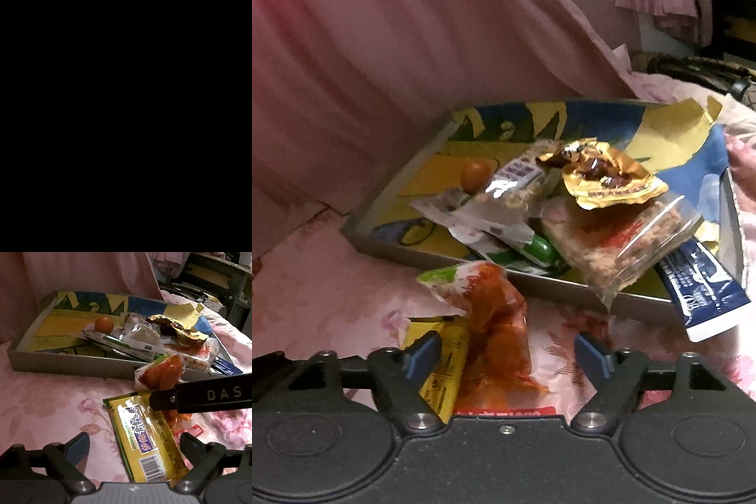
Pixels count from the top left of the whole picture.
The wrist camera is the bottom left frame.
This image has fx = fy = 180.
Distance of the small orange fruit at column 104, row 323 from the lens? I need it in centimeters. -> 27.0 cm.
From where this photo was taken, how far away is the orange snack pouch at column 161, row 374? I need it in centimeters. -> 19.1 cm.
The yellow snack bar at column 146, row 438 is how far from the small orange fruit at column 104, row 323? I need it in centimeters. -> 19.0 cm.
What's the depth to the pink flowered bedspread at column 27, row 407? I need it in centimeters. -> 16.9 cm.
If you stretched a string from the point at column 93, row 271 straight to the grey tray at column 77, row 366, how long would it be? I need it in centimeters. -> 29.0 cm.
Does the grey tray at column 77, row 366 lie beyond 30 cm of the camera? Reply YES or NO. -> NO.
